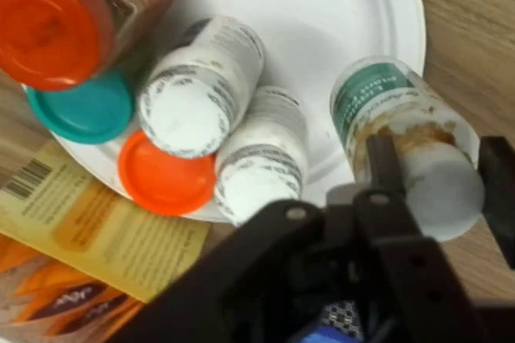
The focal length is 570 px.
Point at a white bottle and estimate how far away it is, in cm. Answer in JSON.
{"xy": [200, 85], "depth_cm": 24.0}
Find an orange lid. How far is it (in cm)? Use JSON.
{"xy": [48, 32], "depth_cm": 20.6}
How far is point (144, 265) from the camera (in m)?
0.310
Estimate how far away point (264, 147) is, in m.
0.260
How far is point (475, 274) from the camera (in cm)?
38.0
